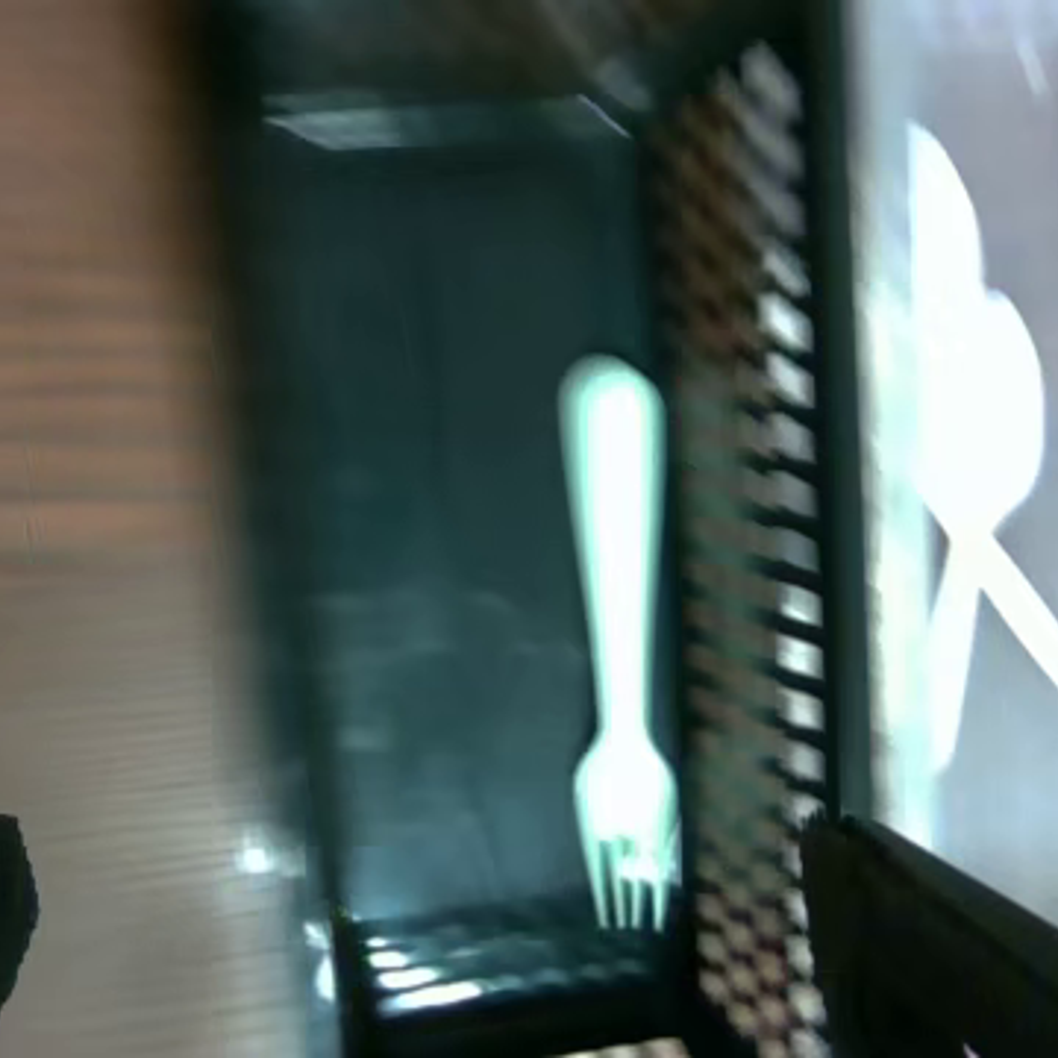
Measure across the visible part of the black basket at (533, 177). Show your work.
Real span ~ 15.3 cm
Edges: (249, 538), (860, 513)
Span in pixels = sqrt((860 - 249)**2 + (538 - 513)**2) = 612 px
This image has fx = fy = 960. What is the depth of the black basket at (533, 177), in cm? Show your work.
Distance = focal length * real span / span in pixels = 960 * 15.3 / 612 = 24.0 cm
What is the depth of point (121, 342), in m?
0.253
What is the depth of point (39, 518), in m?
0.256
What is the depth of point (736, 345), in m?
0.227
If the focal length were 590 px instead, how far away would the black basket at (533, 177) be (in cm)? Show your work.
Distance = focal length * real span / span in pixels = 590 * 15.3 / 612 = 14.8 cm
